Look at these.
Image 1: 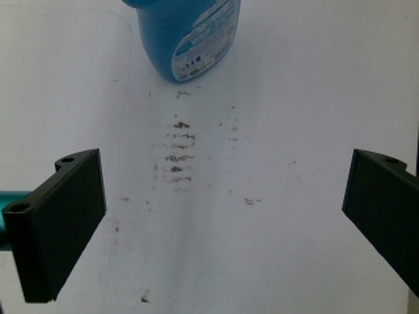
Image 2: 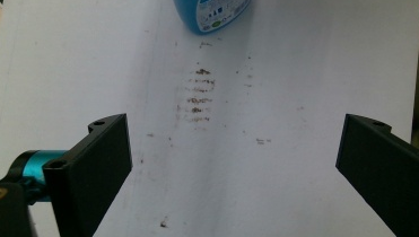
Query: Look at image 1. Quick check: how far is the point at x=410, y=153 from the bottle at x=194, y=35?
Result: ~235mm.
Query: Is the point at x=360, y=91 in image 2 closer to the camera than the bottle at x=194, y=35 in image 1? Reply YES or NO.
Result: NO.
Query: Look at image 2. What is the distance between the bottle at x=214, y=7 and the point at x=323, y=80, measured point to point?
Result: ~142mm.
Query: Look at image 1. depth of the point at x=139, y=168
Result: ~285mm.
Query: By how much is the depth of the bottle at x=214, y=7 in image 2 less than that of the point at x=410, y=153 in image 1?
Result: 48mm.
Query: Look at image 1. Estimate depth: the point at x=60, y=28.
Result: ~294mm.
